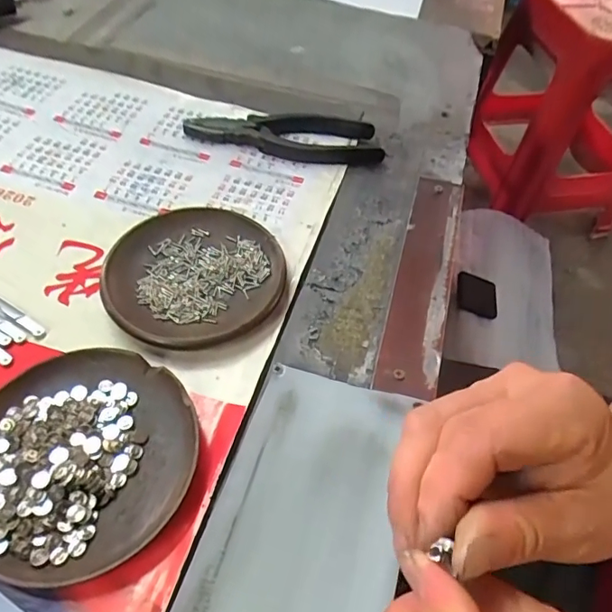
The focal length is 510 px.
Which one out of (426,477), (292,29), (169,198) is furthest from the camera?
(292,29)

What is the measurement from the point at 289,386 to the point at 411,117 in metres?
0.312

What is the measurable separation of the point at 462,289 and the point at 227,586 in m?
0.900

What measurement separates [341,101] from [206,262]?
0.245 metres

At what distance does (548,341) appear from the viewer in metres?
1.026

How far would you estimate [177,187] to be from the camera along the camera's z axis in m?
0.402

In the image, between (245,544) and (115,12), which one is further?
(115,12)

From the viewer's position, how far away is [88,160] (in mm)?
416

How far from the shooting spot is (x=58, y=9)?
0.561 m

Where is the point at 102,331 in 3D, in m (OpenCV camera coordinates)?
(-0.125, 0.016, 0.312)

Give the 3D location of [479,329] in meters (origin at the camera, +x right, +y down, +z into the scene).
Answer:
(0.344, 0.047, 1.009)

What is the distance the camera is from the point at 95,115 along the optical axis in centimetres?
45.6

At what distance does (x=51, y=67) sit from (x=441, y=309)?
0.437 meters

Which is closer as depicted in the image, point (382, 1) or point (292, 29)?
point (292, 29)

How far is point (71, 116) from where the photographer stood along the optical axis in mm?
450

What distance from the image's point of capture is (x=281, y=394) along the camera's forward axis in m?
0.288

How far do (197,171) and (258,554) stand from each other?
0.962 ft

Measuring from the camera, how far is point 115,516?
0.805ft

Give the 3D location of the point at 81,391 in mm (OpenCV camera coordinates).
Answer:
(-123, 47, 279)

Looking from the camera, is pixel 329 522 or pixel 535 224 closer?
pixel 329 522

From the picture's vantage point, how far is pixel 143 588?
23.3 cm

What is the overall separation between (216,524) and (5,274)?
220 millimetres

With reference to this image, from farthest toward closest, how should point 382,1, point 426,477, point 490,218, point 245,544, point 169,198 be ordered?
point 490,218, point 382,1, point 169,198, point 245,544, point 426,477
